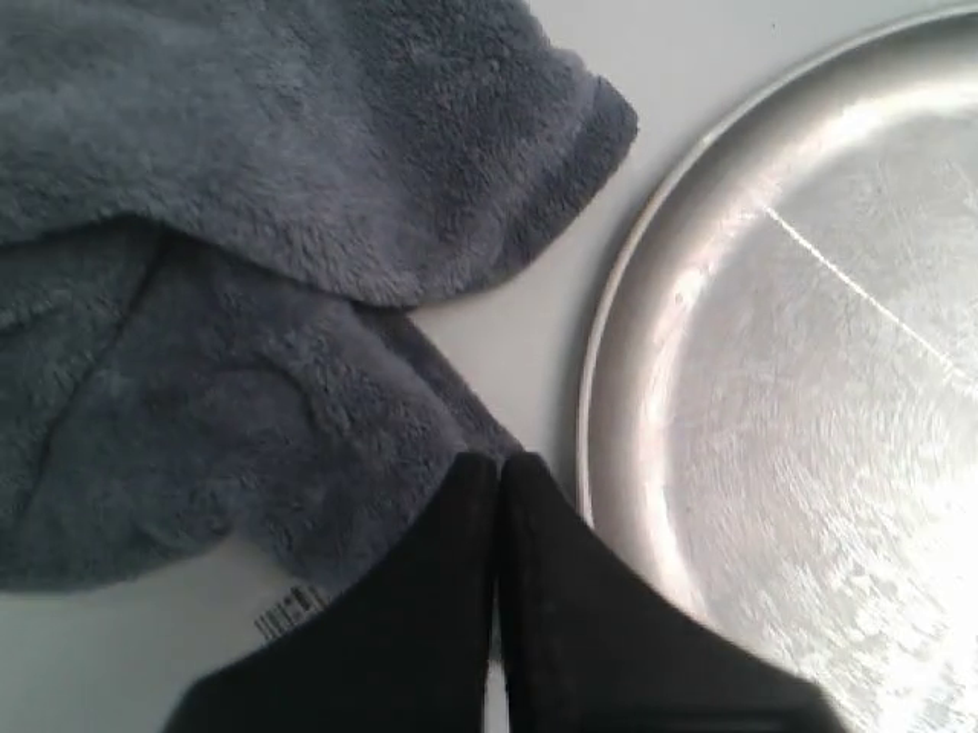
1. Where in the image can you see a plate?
[795, 381]
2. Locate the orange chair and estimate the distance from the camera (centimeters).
no orange chair visible
